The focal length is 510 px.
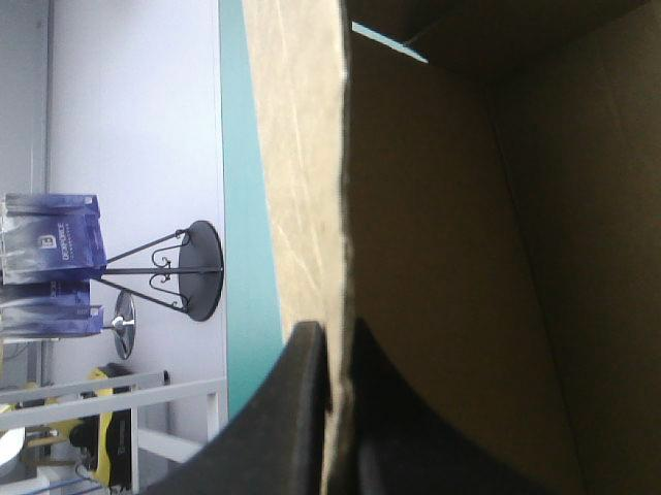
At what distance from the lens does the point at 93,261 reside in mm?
2875

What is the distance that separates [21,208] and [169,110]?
3.807 ft

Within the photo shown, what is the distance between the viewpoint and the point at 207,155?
120.50 inches

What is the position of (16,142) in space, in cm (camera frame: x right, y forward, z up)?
(-270.4, 450.2, 69.5)

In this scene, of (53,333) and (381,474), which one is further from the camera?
(53,333)

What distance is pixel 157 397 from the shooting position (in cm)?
279.7

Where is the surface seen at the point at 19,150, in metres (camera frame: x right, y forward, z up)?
(-2.684, 4.514, 0.633)

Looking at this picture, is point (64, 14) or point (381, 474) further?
point (64, 14)

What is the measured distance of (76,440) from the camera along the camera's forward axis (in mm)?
4126

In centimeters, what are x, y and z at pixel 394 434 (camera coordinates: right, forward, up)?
(0.9, 7.1, -3.0)

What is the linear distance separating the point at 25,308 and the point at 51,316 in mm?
131

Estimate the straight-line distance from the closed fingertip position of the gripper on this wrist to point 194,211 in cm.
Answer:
312.9

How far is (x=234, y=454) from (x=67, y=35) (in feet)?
19.41

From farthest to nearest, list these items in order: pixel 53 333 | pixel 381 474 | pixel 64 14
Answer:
1. pixel 64 14
2. pixel 53 333
3. pixel 381 474

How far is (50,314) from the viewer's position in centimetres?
276.4

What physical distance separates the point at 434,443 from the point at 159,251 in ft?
11.85

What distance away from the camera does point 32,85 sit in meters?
4.61

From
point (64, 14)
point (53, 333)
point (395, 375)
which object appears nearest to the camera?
point (395, 375)

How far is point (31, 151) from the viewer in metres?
4.58

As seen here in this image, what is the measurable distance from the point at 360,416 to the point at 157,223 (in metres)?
3.60

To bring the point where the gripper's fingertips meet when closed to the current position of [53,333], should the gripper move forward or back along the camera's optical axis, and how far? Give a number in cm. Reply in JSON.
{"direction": "forward", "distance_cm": 263.9}

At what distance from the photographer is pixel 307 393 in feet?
0.28

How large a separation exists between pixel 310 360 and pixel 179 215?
130.69 inches

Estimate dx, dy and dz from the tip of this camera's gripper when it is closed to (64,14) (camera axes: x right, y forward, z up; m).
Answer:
(-2.543, 4.897, 2.053)

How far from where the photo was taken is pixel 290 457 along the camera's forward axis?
6.6 centimetres
